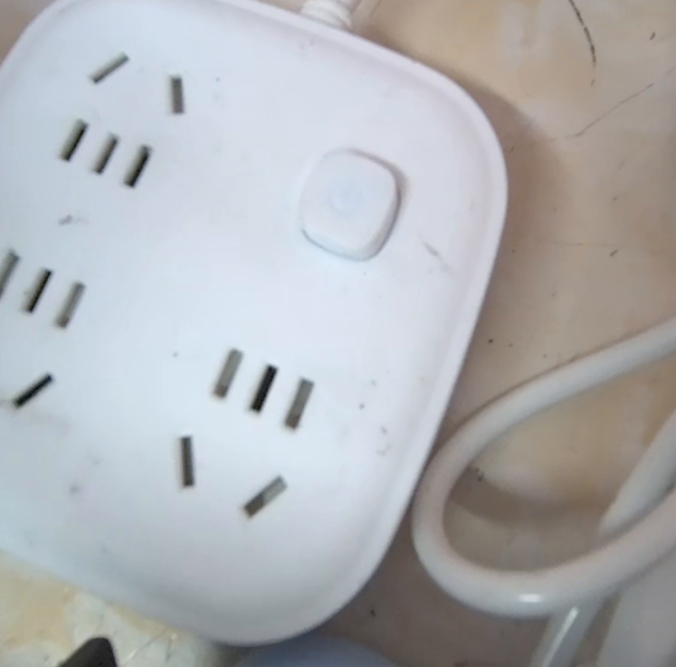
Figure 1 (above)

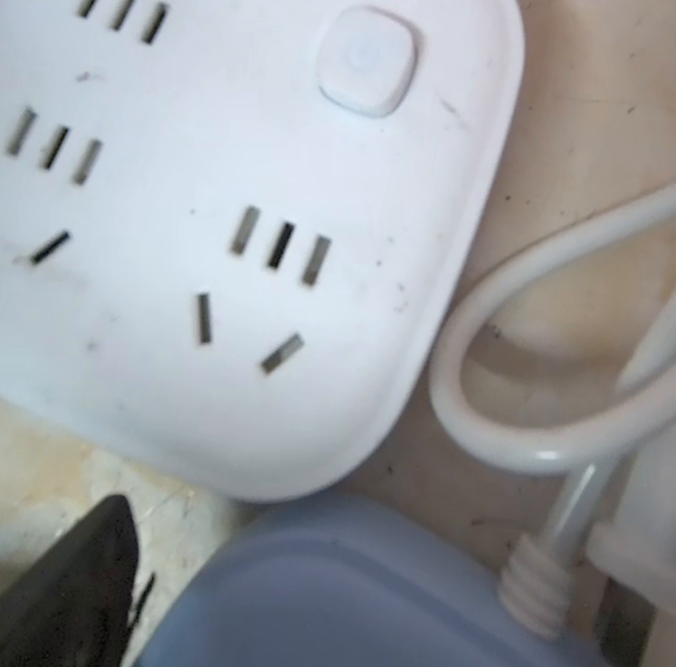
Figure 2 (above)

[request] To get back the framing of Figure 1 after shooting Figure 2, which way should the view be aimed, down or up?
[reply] up
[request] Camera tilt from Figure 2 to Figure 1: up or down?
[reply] up
